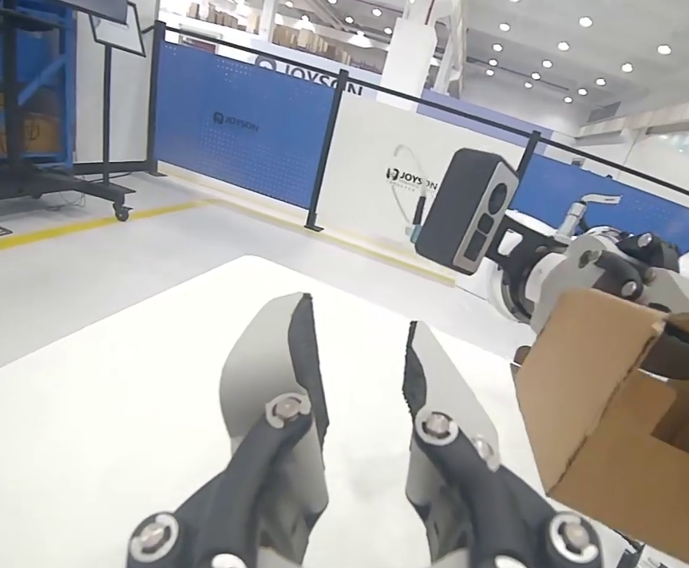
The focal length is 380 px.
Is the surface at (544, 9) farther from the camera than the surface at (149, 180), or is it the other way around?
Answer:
The surface at (544, 9).
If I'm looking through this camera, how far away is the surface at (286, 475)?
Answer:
0.08 m.
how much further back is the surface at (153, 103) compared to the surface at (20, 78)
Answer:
1.25 m.
